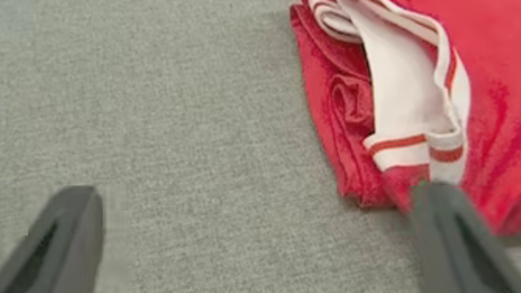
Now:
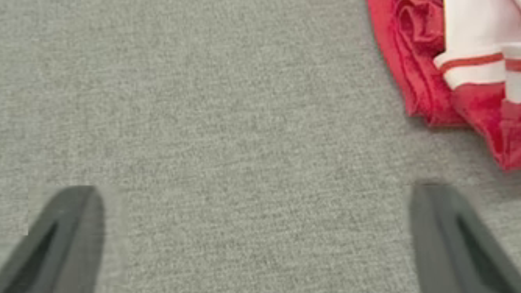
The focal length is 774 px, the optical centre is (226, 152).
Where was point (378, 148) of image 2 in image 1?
[311, 230]
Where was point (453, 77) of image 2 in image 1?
[381, 158]
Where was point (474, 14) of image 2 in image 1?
[401, 95]
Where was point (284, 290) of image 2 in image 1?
out of view
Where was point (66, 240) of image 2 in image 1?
on the gripper
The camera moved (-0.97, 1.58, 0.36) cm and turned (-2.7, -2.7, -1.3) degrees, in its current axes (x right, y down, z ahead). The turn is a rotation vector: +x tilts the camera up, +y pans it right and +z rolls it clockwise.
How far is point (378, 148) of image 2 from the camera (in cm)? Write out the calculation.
Same point in image 1: (311, 230)
Lens distortion: small
With the camera's turn undone = (311, 230) rotated by (2.7, 2.7, 1.3) degrees = (346, 196)
Shift in y = 196 - 148 = 48 px
Pixels from centre = 196 - 152 = 44 px
Depth = (focal length * move down - pixels from centre * move ahead) / shift = (774 * 1.58 - 44 * 0.36) / 48 = (1222.92 - 15.84) / 48 = 1207.08 / 48 = 25.1 cm
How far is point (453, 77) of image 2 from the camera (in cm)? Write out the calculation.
Same point in image 1: (381, 158)
Lens distortion: small
With the camera's turn undone = (381, 158) rotated by (2.7, 2.7, 1.3) degrees = (420, 125)
Shift in y = 125 - 77 = 48 px
Pixels from centre = 125 - 152 = -27 px
Depth = (focal length * move down - pixels from centre * move ahead) / shift = (774 * 1.58 - (-27) * 0.36) / 48 = (1222.92 - (-9.72)) / 48 = 1232.64 / 48 = 25.7 cm
